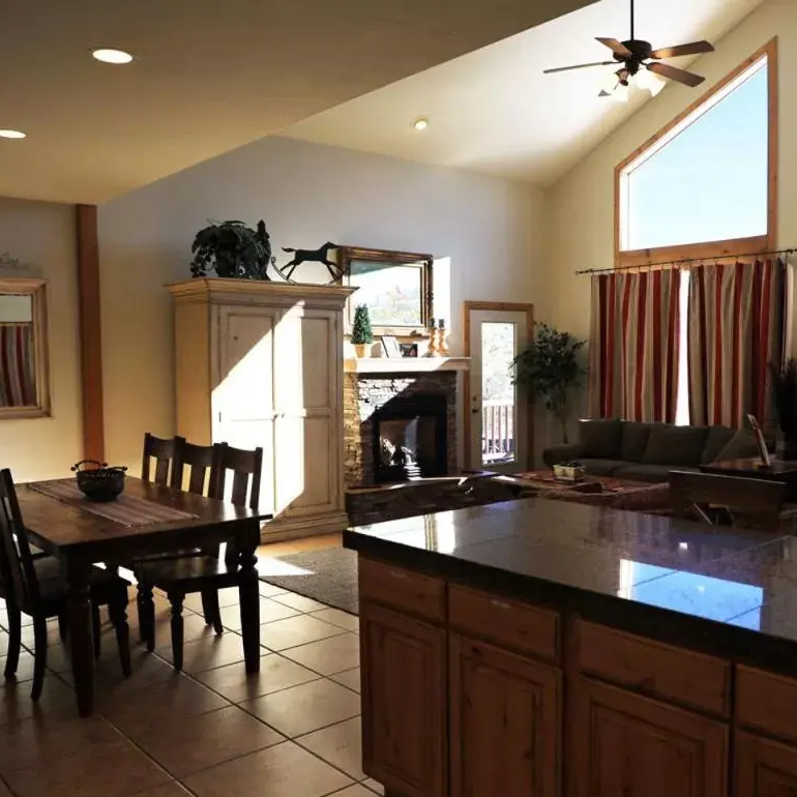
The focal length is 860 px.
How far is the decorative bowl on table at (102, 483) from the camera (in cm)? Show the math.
Edge pixels: (72, 470), (126, 470)
Real size ≈ 26.6 cm
Size in pixels = 126 - 72 = 54 px
Depth = focal length · real size / size in pixels = 860 · 26.6 / 54 = 423.6 cm
